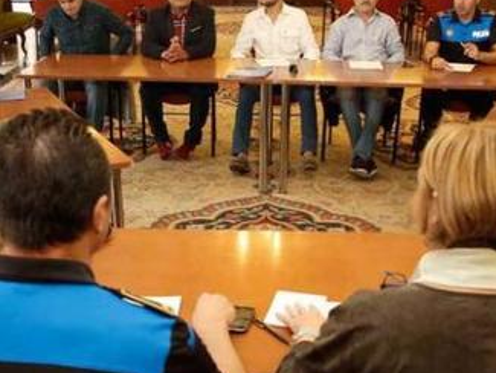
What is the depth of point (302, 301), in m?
1.922
